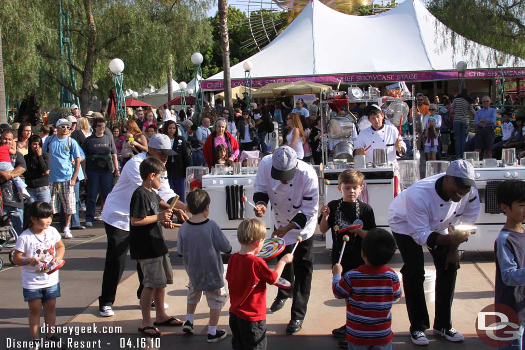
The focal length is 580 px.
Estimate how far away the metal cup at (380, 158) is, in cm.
758.2
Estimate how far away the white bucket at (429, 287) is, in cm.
600.4
